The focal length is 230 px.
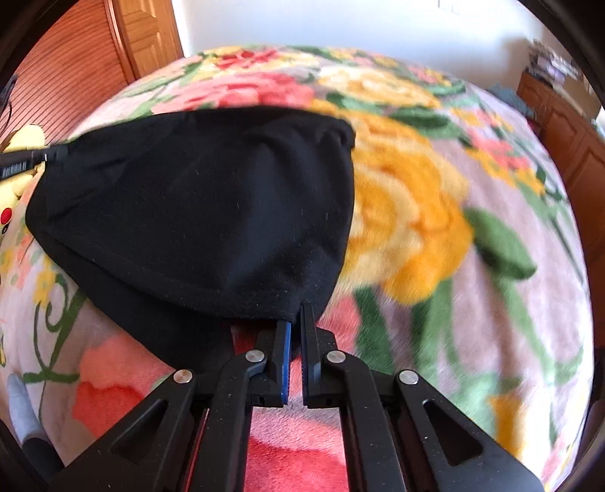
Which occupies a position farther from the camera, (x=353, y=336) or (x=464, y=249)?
(x=464, y=249)

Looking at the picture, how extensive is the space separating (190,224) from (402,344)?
7.58 inches

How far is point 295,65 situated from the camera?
1.570ft

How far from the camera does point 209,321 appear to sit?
0.502 feet

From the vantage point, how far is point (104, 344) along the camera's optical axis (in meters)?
0.156

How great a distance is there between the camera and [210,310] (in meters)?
0.147

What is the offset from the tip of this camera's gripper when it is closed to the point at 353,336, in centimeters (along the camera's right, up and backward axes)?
(4.1, -2.2, -2.8)

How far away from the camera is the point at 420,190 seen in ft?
0.712

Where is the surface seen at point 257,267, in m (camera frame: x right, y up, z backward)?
(-0.026, -0.009, -0.158)

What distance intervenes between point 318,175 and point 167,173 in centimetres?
16.0

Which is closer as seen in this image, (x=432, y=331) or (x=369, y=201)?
(x=432, y=331)

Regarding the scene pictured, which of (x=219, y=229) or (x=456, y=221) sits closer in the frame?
(x=219, y=229)

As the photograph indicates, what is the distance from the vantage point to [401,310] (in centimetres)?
16.3

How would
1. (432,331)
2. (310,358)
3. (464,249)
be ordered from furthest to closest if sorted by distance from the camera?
(464,249) > (432,331) > (310,358)

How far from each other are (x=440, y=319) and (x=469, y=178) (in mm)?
198

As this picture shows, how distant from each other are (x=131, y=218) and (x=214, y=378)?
0.659ft

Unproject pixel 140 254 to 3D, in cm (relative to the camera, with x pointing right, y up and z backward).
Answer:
(-13.6, 0.1, -17.2)

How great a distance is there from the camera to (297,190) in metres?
0.186

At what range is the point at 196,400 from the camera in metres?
0.063

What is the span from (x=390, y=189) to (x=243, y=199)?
145 millimetres

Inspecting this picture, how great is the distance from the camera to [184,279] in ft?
0.519

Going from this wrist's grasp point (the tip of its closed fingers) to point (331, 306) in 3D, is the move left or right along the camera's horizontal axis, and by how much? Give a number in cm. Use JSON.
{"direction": "right", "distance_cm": 2.6}

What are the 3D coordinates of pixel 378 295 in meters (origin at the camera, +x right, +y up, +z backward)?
(0.064, -0.031, -0.172)

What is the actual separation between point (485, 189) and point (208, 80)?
677 millimetres

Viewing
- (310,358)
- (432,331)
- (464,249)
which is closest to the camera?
(310,358)

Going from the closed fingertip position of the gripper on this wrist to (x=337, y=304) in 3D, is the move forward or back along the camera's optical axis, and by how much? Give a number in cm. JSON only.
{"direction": "forward", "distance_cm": 4.2}

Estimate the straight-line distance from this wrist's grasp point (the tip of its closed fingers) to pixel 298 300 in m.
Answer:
0.013
